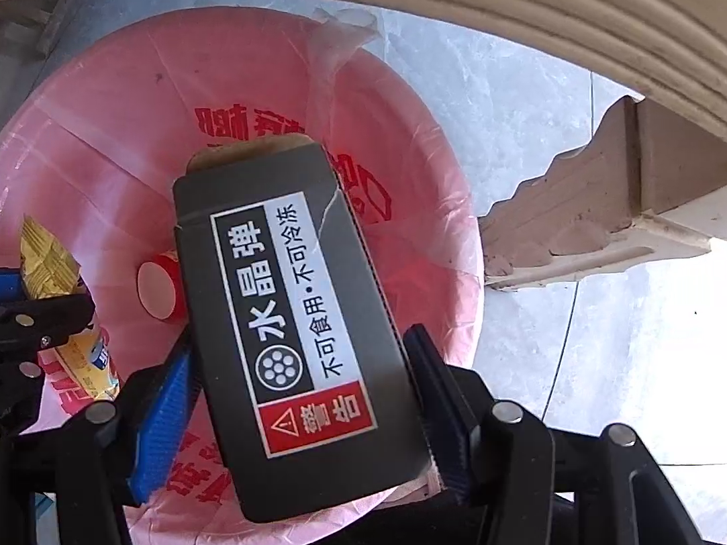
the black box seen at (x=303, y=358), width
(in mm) Somewhere near 49 mm.
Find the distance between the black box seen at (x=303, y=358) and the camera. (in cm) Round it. Roughly 10 cm.
